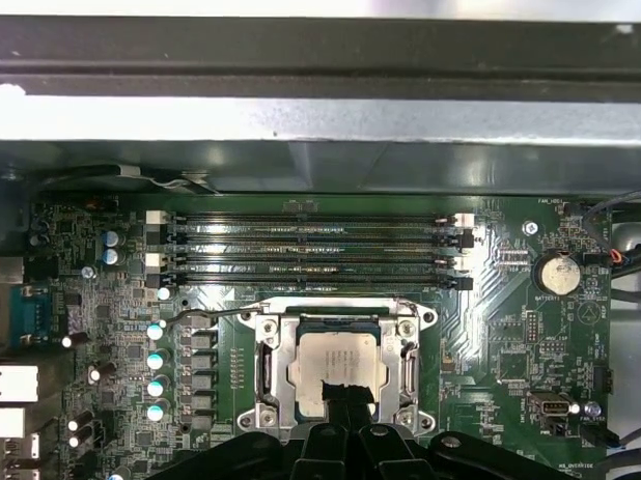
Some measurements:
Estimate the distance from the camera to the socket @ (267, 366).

210mm

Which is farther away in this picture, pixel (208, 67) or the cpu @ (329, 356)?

the cpu @ (329, 356)

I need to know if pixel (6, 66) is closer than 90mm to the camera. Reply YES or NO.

YES

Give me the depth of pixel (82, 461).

209mm

